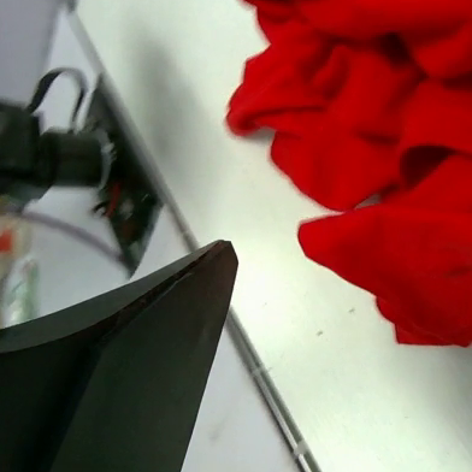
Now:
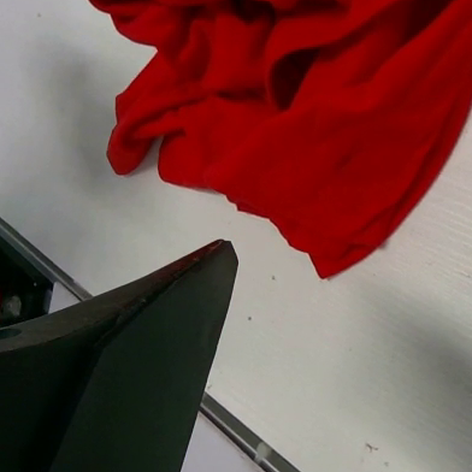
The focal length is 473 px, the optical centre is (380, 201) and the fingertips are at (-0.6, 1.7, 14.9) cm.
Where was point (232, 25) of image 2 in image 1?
[378, 67]
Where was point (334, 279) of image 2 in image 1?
[410, 346]
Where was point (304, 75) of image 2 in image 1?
[441, 160]
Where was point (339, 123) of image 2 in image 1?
[462, 245]
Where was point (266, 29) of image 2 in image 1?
[413, 81]
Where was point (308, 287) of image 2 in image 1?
[384, 340]
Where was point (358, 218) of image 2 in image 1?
[453, 320]
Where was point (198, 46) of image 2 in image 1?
[335, 71]
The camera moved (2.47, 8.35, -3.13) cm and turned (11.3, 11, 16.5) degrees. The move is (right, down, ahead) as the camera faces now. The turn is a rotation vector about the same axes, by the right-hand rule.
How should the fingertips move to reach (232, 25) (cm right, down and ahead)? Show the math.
Match in image 1: (378, 67)
Lens distortion: small
Corrected for the turn = (378, 67) rotated by (-11.3, -11, -16.5) degrees = (264, 180)
Disparity in y = 180 - 25 = 155 px
Pixels from centre = 180 - 201 = -21 px
Depth = (focal length × move down - pixels from centre × move ahead) / disparity = (473 × 8.35 - (-21) × (-3.13)) / 155 = (3949.55 - 65.73) / 155 = 3883.82 / 155 = 25.1 cm
Right of the camera = (x - centre x) × depth / focal length = (232 - 380) × 25.1 / 473 = -7.9 cm
Down from the camera = (y - centre y) × depth / focal length = (25 - 201) × 25.1 / 473 = -9.3 cm
Offset = (right, down, depth) - fingertips = (-7.9, -9.3, 25.1) - (-0.6, 1.7, 14.9) = (-7.3, -11.0, 10.2) cm
Between the fingers? no
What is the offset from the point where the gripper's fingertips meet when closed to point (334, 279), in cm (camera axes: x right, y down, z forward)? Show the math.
Match in image 1: (410, 346)
Lens distortion: small
Corrected for the turn = (410, 346) rotated by (-11.3, -11, -16.5) degrees = (376, 452)
Disparity in y = 452 - 279 = 173 px
Pixels from centre = 452 - 201 = 251 px
Depth = (focal length × move down - pixels from centre × move ahead) / disparity = (473 × 8.35 - 251 × (-3.13)) / 173 = (3949.55 - (-785.63)) / 173 = 4735.18 / 173 = 27.4 cm
Right of the camera = (x - centre x) × depth / focal length = (334 - 380) × 27.4 / 473 = -2.7 cm
Down from the camera = (y - centre y) × depth / focal length = (279 - 201) × 27.4 / 473 = 4.5 cm
Offset = (right, down, depth) - fingertips = (-2.7, 4.5, 27.4) - (-0.6, 1.7, 14.9) = (-2.1, 2.8, 12.5) cm
Between the fingers? no
